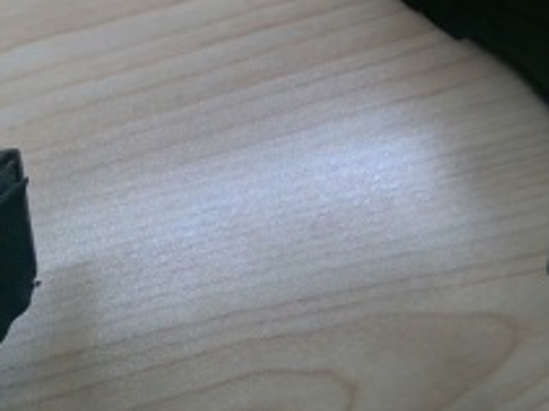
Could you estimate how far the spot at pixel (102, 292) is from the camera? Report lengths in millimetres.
The camera is 114 mm from the spot at pixel (102, 292).
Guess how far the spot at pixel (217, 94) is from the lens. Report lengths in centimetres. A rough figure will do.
Close to 13 cm.
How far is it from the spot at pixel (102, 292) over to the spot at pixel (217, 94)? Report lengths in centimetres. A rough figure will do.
About 5 cm, straight-line.
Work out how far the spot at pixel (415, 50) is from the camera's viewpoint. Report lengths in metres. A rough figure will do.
It's about 0.14 m away.
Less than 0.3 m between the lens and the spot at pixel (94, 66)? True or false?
true
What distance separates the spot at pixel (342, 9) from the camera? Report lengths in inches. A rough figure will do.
It's 6 in away.
